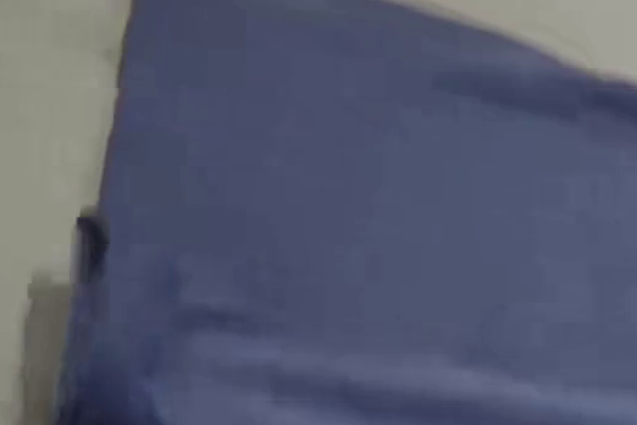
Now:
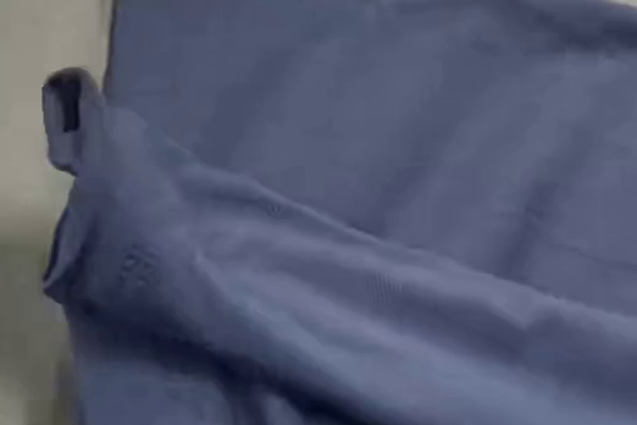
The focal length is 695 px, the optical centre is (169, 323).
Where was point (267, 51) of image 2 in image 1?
[266, 131]
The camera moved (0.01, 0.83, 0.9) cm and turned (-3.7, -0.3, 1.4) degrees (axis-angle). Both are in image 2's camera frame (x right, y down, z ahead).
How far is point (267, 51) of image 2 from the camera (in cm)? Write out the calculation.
In image 1: (266, 131)
Lens distortion: too large to triangulate
Depth ≈ 21.9 cm
